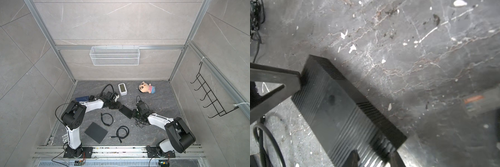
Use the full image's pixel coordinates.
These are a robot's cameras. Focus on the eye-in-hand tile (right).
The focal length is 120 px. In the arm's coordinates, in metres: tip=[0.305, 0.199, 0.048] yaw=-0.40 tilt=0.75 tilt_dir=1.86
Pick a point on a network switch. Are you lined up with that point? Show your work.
Network switch: pixel (342, 108)
Spot straight below the gripper: (377, 153)
Offset right in the picture ≈ -0.039 m
Offset up in the picture ≈ 0.031 m
Picture right, in the arm's axes = (cos(yaw), sin(yaw)) = (cos(-0.40), sin(-0.40)) = (0.921, -0.389)
Picture up, in the arm's axes = (-sin(yaw), cos(yaw)) = (0.389, 0.921)
Move = offset right × picture right + offset up × picture up = -0.039 × (0.921, -0.389) + 0.031 × (0.389, 0.921) = (-0.024, 0.044) m
Target = tip + move = (0.305, 0.199) + (-0.024, 0.044) = (0.281, 0.243) m
Distance to move = √((-0.024)² + 0.044²) = 0.050 m
Lined up (within 0.02 m)? 0.050 ≥ 0.02, so no
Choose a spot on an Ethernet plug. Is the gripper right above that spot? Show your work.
Ethernet plug: pixel (473, 104)
Spot straight below the gripper: (377, 153)
Offset right in the picture ≈ 0.065 m
Offset up in the picture ≈ 0.037 m
Picture right, in the arm's axes = (cos(yaw), sin(yaw)) = (cos(-0.40), sin(-0.40)) = (0.921, -0.389)
Picture up, in the arm's axes = (-sin(yaw), cos(yaw)) = (0.389, 0.921)
Move = offset right × picture right + offset up × picture up = 0.065 × (0.921, -0.389) + 0.037 × (0.389, 0.921) = (0.074, 0.009) m
Target = tip + move = (0.305, 0.199) + (0.074, 0.009) = (0.379, 0.208) m
Distance to move = √(0.074² + 0.009²) = 0.075 m
Lined up (within 0.02 m)? 0.075 ≥ 0.02, so no
